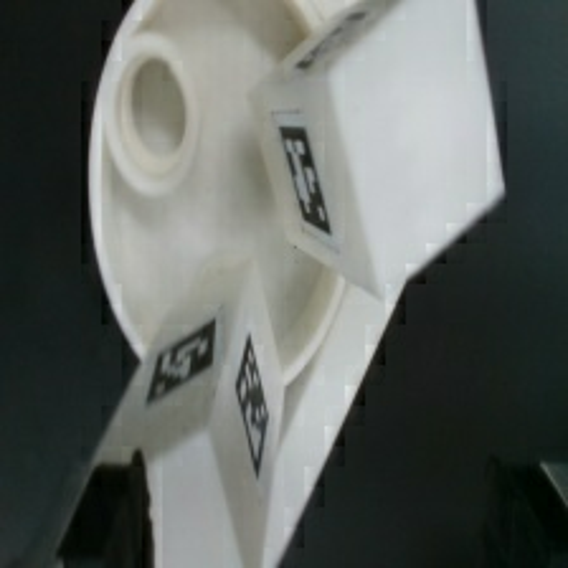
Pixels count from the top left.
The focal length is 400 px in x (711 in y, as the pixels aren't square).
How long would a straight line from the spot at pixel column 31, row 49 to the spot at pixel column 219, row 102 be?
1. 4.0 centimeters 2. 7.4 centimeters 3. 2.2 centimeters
2
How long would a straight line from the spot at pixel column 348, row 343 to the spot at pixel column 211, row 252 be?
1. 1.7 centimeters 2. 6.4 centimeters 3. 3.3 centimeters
2
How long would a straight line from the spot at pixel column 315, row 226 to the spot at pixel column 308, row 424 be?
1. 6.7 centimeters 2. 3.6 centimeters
1
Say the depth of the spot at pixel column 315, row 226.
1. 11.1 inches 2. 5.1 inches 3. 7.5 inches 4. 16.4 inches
2
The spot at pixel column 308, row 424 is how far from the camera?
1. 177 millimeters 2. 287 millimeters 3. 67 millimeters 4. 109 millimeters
1
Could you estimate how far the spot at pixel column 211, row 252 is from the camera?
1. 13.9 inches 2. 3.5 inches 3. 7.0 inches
3
